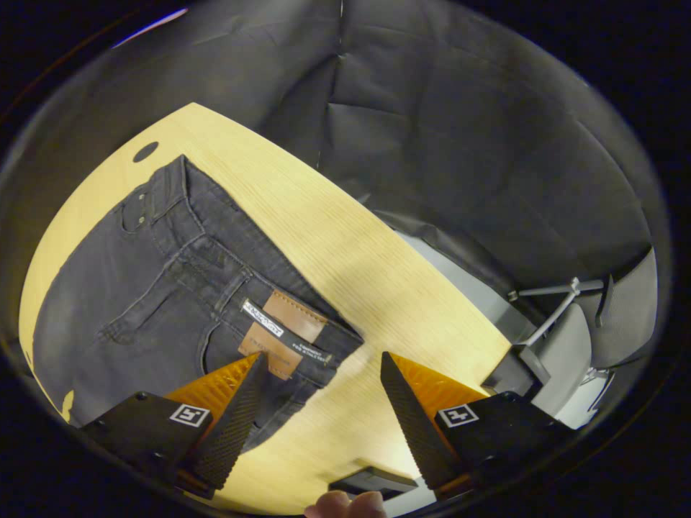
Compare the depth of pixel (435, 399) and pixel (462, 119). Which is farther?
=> Pixel (462, 119)
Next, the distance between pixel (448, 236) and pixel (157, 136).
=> 43.7 inches
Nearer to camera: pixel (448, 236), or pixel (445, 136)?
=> Pixel (445, 136)
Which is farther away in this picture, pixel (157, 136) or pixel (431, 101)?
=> Pixel (431, 101)
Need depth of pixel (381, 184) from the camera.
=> 35.4 inches
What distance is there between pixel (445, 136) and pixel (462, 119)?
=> 3.6 inches
